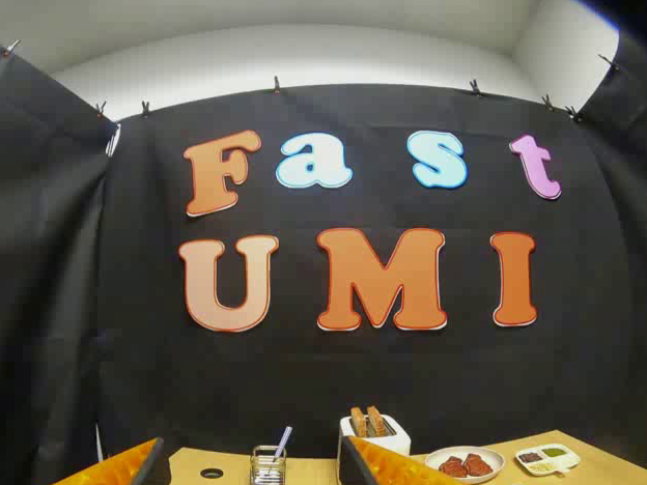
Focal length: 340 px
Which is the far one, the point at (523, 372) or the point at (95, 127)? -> Farther: the point at (95, 127)
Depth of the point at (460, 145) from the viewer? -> 110.3cm from the camera.
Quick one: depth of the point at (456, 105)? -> Roughly 120.1cm from the viewpoint.
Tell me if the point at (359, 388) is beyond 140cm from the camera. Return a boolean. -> False
